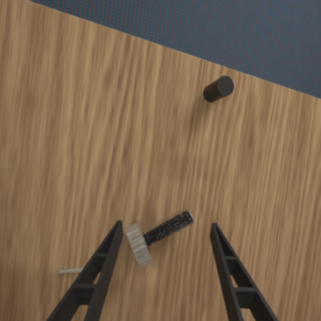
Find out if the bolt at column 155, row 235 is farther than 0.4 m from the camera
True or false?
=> false
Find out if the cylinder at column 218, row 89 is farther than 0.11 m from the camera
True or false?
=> true
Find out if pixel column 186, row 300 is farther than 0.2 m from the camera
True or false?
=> true
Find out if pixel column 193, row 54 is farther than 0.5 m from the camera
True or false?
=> true
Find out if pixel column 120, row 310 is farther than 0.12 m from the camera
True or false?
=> true
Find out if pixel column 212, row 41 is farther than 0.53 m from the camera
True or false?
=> true
